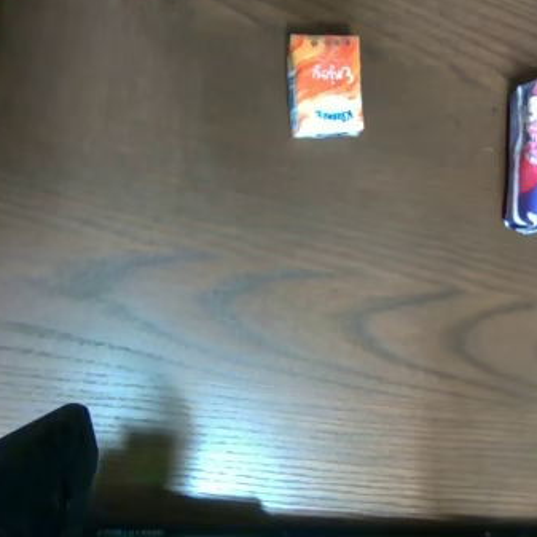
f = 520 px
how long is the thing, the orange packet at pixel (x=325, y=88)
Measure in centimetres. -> 7.6 cm
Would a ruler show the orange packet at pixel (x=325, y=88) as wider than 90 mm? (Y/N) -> N
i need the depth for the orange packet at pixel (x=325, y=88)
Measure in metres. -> 0.389 m
